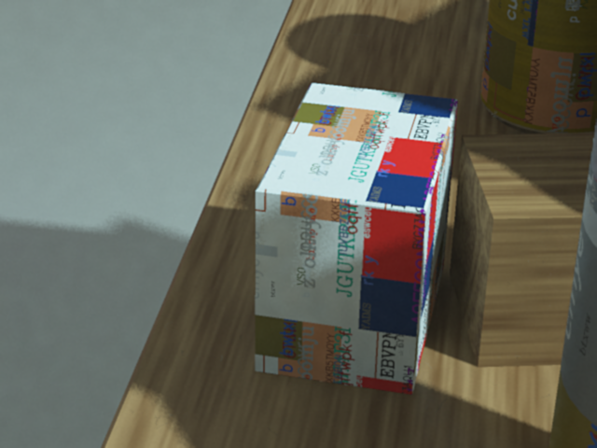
i need the depth for the point at [331, 349]
Give it in mm. Reply in plain English. I'd say 424 millimetres.
Estimate the camera's range to the box near [354, 237]. Give it in mm. Reply in plain English. It's 402 millimetres away.
Check whether the distance from the camera to the point at [309, 270] exceeds 200 millimetres. Reply YES or NO. YES.
Between the point at [543, 398] and the box near [354, 237], what's the distance? Give it in mm. Reply in plain English. roughly 83 millimetres
How much distance separates the camera from the point at [543, 398]? Give it in mm. Reply in plain English. Estimated at 427 millimetres.
Can you tell me which is farther away, the point at [564, 384] or the point at [200, 64]? Reply in plain English. That would be the point at [200, 64].
How much is the distance from the point at [564, 384] to the point at [553, 314]? Give it in mm. Reply in plain English. Just about 96 millimetres.
